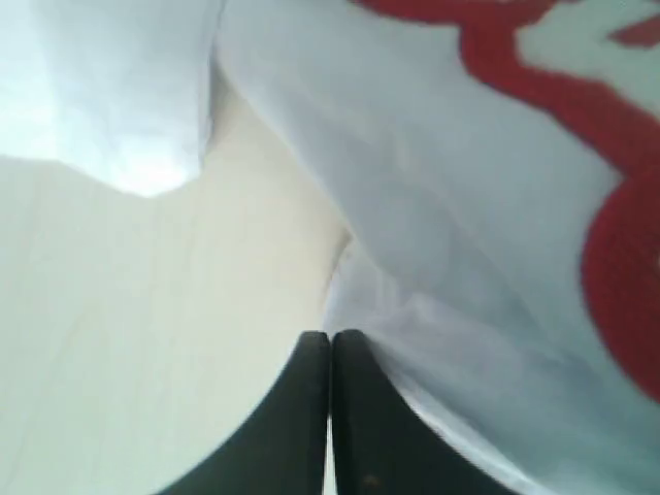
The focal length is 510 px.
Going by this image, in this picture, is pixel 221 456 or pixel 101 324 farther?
pixel 101 324

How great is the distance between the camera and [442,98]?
5.74 inches

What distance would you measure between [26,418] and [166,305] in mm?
56

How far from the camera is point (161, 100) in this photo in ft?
0.50

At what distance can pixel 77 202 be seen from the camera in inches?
6.16

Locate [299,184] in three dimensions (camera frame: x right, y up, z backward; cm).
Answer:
(-0.9, 1.3, -15.4)

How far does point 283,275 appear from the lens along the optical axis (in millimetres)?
157

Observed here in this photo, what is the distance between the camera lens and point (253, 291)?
157 mm

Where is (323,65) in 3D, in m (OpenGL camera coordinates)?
(-0.002, 0.046, -0.146)

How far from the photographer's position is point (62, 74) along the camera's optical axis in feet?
0.49

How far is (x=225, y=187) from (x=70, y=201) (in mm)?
47

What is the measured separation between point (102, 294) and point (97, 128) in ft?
0.17

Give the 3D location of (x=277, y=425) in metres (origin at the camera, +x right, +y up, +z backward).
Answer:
(-0.008, -0.030, -0.077)

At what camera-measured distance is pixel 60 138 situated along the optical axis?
0.503 ft

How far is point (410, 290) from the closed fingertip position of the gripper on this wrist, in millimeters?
42

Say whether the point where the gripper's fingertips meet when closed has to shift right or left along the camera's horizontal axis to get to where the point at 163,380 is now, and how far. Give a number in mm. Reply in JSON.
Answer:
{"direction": "left", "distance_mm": 51}

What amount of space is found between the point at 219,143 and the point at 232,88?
0.056 ft

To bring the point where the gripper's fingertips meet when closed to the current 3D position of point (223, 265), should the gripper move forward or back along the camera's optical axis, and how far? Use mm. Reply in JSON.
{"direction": "forward", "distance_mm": 37}

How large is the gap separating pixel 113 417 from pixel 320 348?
3.63 inches

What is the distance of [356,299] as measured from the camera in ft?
0.51

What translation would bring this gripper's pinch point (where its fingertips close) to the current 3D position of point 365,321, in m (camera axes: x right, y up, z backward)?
(0.012, 0.004, -0.033)

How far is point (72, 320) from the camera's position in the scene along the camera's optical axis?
0.16 metres

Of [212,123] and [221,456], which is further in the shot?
[212,123]

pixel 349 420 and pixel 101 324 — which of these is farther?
pixel 101 324

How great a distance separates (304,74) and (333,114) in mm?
14
